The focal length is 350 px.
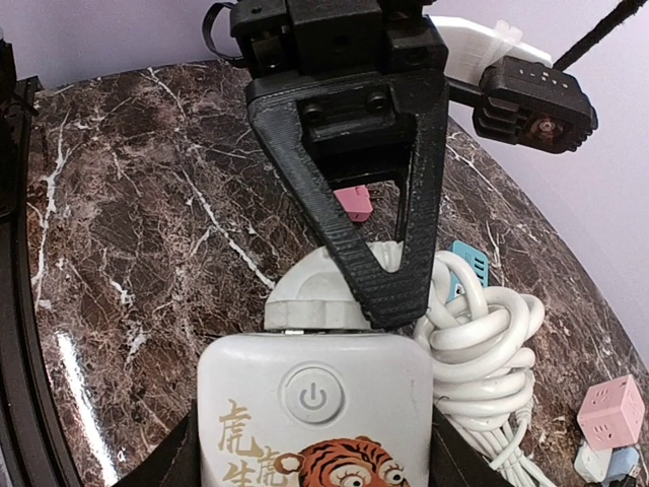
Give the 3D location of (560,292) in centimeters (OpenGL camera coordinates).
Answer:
(35.6, -7.0, -41.5)

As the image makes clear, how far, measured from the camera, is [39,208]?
0.906ft

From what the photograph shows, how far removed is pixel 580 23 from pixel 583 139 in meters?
0.510

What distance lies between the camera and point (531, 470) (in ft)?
0.713

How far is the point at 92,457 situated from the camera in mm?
180

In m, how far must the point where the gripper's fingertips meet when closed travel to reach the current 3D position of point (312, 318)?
0.031

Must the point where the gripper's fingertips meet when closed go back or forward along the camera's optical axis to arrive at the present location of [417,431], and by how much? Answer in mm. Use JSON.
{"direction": "back", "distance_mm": 24}

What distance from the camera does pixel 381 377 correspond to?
72 mm

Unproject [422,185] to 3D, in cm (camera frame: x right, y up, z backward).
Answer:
(3.2, 1.8, -10.0)

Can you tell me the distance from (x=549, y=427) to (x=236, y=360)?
0.387m

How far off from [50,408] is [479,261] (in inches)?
16.84

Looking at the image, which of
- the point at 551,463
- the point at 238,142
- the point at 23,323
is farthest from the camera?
the point at 238,142

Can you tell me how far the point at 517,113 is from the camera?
11.7cm

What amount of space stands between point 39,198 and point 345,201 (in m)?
0.334

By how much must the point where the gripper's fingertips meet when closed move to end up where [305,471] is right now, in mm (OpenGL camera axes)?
(-2, 1, 27)

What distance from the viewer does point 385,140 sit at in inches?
4.39

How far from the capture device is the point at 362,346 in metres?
0.074

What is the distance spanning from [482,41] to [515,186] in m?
0.520

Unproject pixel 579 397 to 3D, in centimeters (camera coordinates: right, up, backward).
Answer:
(32.9, -19.0, -31.6)

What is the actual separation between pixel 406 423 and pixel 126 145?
40.7cm

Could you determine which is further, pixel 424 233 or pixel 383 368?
pixel 424 233

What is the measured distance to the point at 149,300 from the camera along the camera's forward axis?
0.264 m

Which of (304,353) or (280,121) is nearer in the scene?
(304,353)

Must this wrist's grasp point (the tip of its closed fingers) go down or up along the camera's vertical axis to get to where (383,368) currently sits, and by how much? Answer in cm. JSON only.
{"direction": "up", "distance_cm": 2.5}

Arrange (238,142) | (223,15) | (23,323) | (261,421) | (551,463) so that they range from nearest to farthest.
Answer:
(261,421) < (23,323) < (551,463) < (238,142) < (223,15)

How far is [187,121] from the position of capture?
1.336ft

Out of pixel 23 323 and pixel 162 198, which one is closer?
pixel 23 323
